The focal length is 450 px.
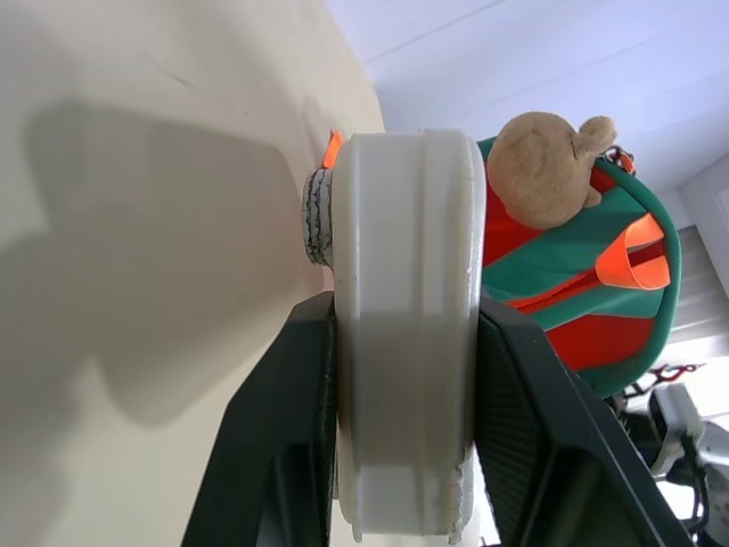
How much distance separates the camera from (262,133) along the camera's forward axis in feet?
0.71

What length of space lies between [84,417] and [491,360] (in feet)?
0.28

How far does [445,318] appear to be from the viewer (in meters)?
0.08

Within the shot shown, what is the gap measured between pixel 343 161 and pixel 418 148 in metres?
0.01

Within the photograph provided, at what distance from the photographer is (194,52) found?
17.7 cm

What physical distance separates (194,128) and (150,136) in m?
0.03

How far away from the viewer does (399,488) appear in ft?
0.28

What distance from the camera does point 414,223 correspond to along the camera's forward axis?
7.9 centimetres

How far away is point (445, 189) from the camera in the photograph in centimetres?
7.9

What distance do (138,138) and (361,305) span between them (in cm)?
10.0

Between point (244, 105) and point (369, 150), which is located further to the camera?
point (244, 105)

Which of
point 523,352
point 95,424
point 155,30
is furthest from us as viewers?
point 155,30

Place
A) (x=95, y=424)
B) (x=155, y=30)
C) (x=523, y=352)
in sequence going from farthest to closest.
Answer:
1. (x=155, y=30)
2. (x=95, y=424)
3. (x=523, y=352)

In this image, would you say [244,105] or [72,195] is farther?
[244,105]

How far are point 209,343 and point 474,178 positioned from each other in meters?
0.10

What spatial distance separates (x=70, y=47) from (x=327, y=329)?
0.367 ft

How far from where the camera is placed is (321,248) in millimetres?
106

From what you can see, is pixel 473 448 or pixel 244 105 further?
pixel 244 105

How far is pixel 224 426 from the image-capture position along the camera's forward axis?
0.07 metres

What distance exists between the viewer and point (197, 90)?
0.563 ft

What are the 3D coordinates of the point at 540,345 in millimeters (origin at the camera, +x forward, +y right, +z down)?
(71, 28, 11)

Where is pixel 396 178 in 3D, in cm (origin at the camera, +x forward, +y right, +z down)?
(8.0, 0.6, -1.7)

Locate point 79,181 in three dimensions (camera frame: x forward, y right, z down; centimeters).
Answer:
(11.2, -7.1, -2.4)
